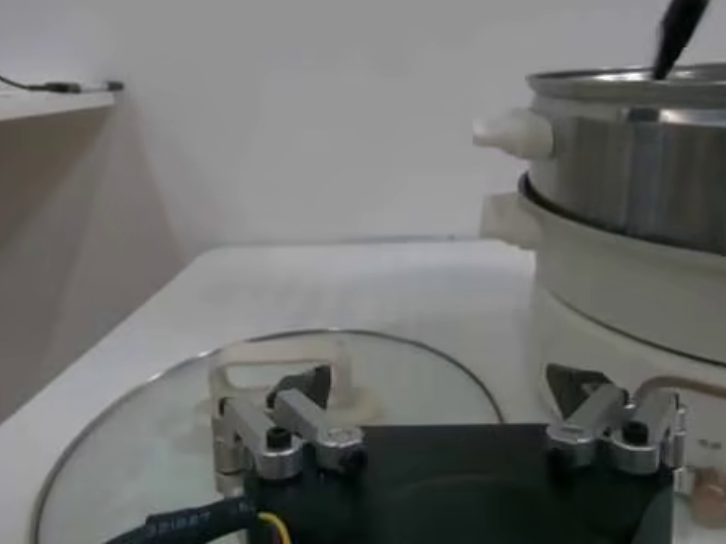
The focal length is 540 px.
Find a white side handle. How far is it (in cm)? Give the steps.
Location: (517, 131)
Endpoints: (473, 133), (551, 133)
Span in pixels = 551 - 473 = 78 px
Actual span: about 4.5 cm
Depth = focal length * actual span / span in pixels = 540 * 4.5 / 78 = 31.2 cm
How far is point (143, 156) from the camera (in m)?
0.700
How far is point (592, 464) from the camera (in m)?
0.154
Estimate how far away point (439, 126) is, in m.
0.673
